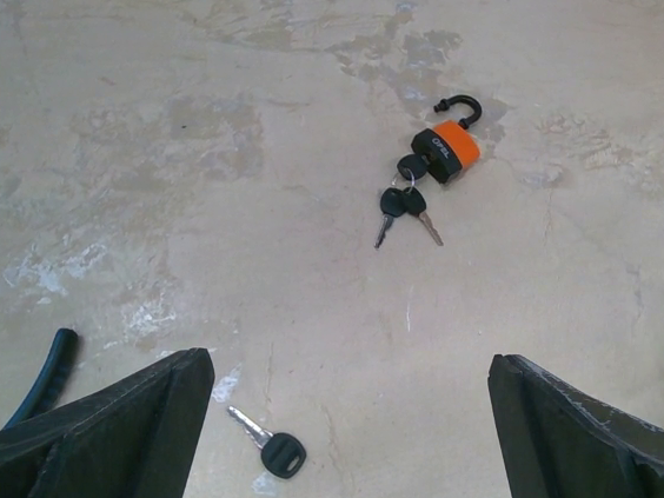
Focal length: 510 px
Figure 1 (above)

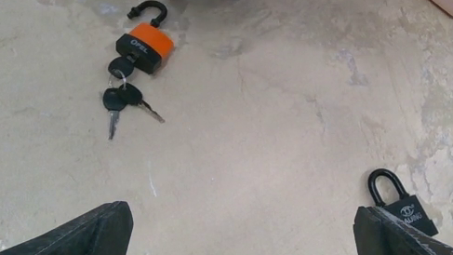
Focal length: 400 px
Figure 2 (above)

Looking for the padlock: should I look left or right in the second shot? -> Left
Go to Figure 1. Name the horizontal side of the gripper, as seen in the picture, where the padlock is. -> Right
